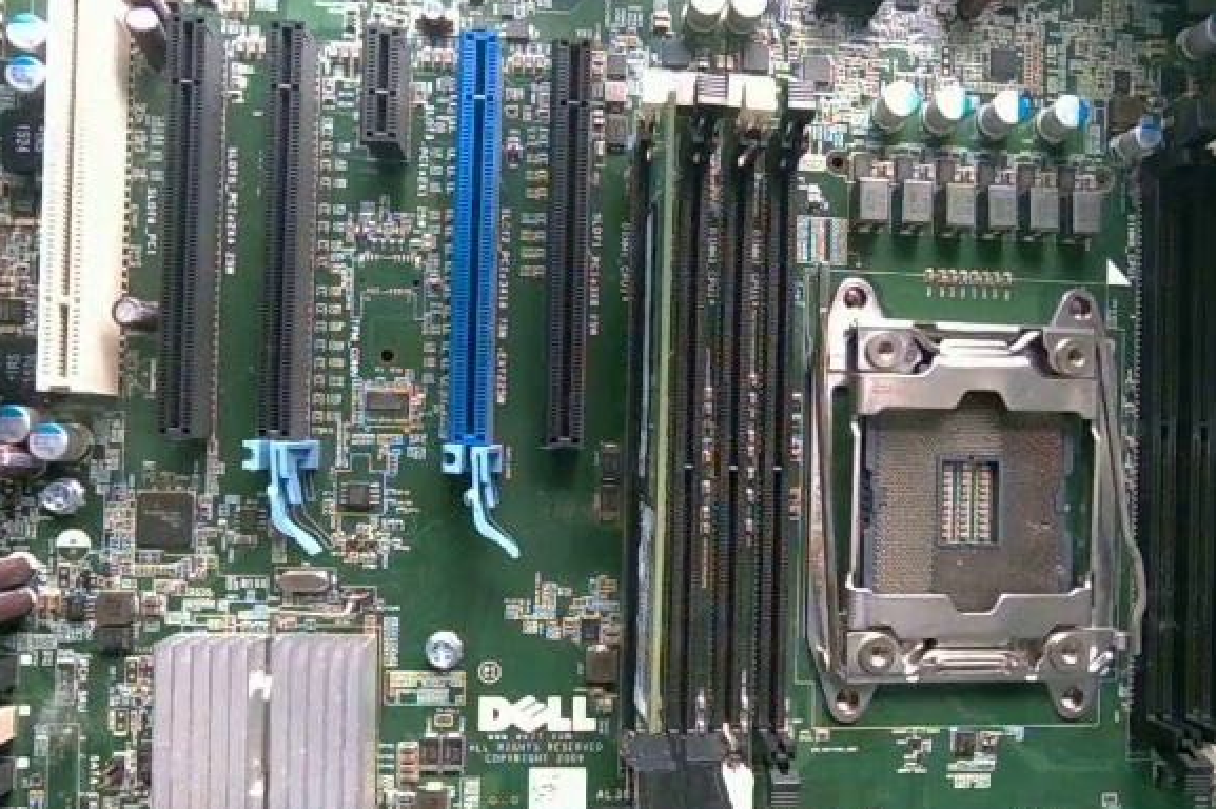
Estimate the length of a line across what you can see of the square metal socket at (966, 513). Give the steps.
Physical span: about 8.3 cm
Endpoints: (965, 326), (968, 682)
Span in the image = sqrt((968 - 965)^2 + (682 - 326)^2) = 356 px
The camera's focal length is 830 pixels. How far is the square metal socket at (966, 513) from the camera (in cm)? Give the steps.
Distance from the camera = focal length * physical span / span in the image = 830 * 8.3 / 356 = 19.4 cm
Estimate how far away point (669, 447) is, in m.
0.189
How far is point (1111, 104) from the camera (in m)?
0.202
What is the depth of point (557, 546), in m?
0.189
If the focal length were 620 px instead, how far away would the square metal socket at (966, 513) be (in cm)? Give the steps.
Distance from the camera = focal length * physical span / span in the image = 620 * 8.3 / 356 = 14.5 cm
